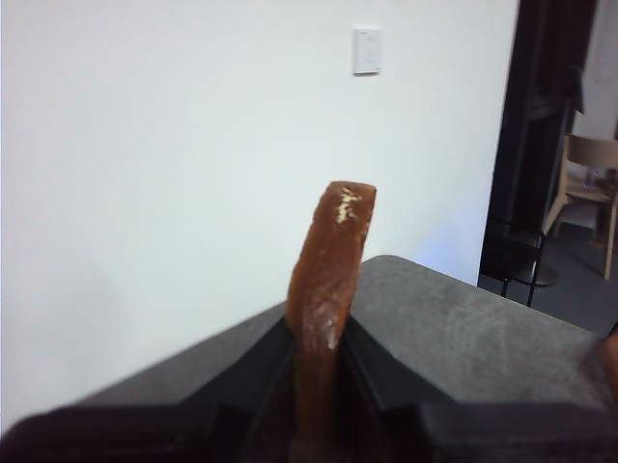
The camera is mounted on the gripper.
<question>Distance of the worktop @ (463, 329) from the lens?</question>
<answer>Roughly 35.2 in</answer>
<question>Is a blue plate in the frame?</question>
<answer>No</answer>
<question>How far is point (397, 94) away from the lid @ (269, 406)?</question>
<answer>Not in frame</answer>
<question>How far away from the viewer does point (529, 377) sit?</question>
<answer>Roughly 29.9 in</answer>
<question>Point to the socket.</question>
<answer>(367, 49)</answer>
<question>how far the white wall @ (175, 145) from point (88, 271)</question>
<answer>Roughly 9.2 in</answer>
